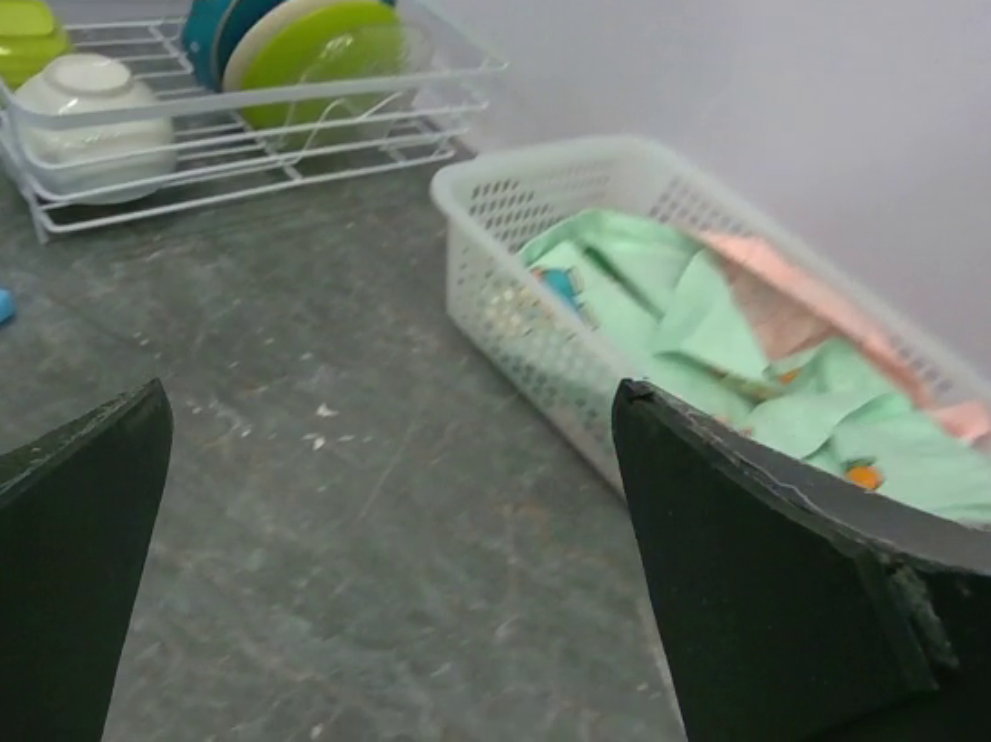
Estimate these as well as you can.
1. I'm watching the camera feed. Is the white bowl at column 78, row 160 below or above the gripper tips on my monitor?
above
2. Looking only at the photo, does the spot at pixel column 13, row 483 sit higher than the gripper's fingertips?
no
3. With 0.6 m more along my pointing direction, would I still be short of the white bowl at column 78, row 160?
no
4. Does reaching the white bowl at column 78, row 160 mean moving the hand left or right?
left
